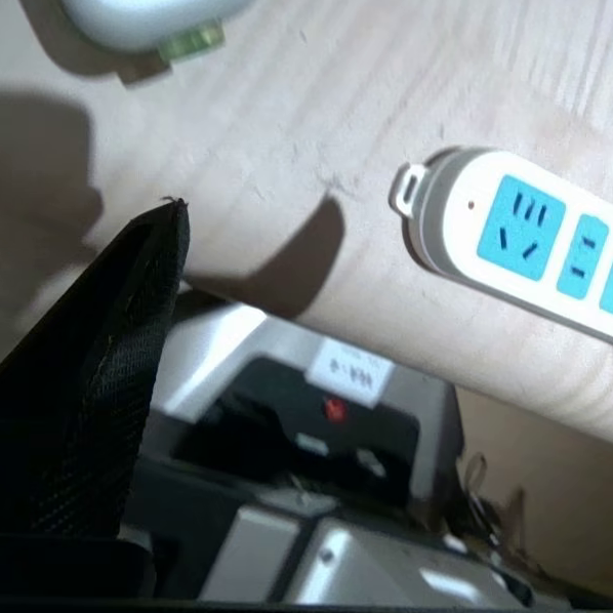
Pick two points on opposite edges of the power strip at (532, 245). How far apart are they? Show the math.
True size ≈ 5.3 cm
Opposite edges: (510, 300), (560, 179)
Size in pixels = √((560 − 510)² + (300 − 179)²) = 131 px
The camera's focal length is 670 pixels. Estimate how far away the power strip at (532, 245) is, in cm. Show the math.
Depth = focal length × true size / size in pixels = 670 × 5.3 / 131 = 27.1 cm
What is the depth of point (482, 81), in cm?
27.7
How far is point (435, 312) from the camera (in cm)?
28.6
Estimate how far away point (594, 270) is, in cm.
27.5
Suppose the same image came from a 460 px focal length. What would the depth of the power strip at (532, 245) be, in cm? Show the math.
Depth = focal length × true size / size in pixels = 460 × 5.3 / 131 = 18.6 cm
